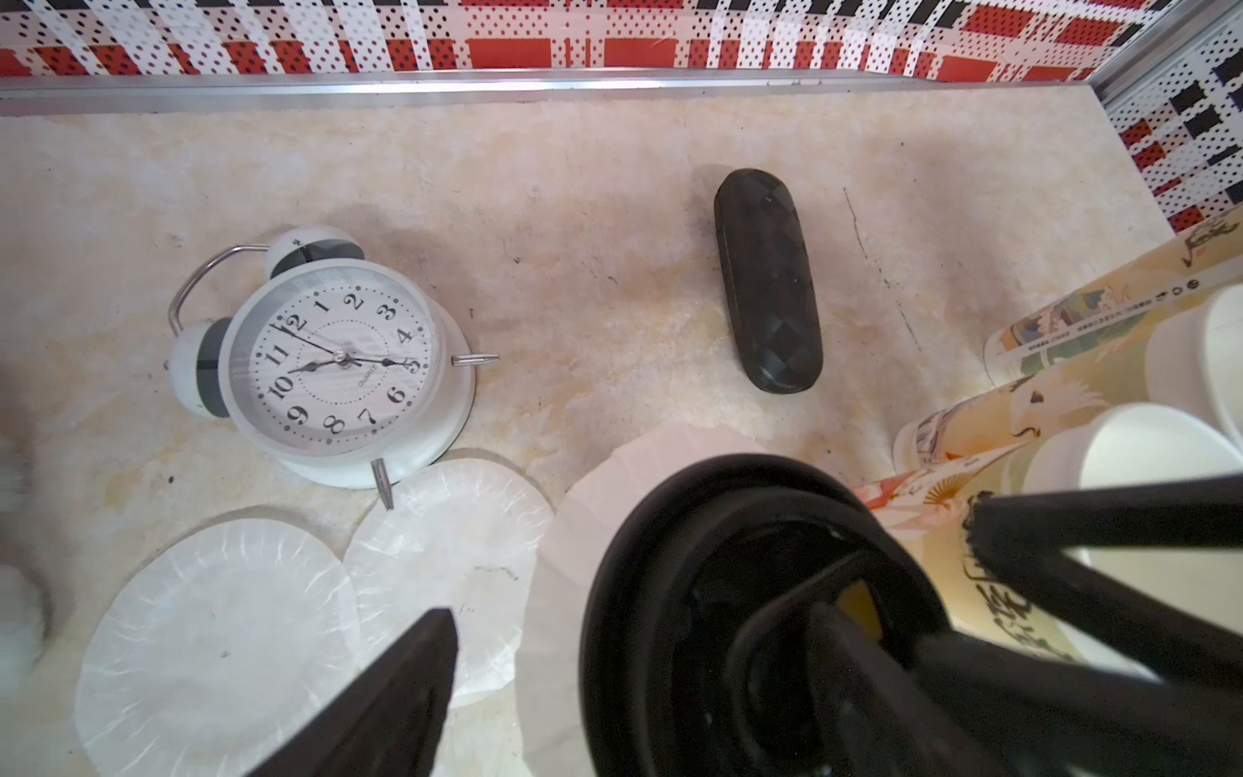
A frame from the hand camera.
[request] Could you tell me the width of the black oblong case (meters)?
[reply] 0.062
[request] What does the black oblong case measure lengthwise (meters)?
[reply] 0.160
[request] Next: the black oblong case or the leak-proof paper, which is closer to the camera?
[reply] leak-proof paper
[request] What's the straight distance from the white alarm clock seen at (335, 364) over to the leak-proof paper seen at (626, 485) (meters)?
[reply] 0.197
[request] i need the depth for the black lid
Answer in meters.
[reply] 0.097
